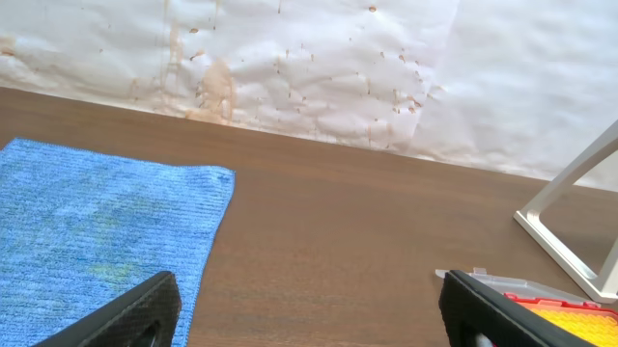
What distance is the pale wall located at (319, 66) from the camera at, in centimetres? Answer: 56 centimetres
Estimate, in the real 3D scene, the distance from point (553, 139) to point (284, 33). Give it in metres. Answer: 0.59 metres
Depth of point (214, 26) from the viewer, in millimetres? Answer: 525 millimetres
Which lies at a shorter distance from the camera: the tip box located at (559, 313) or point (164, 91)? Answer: the tip box located at (559, 313)
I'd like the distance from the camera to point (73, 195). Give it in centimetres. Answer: 35 centimetres
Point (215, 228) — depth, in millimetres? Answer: 349 millimetres
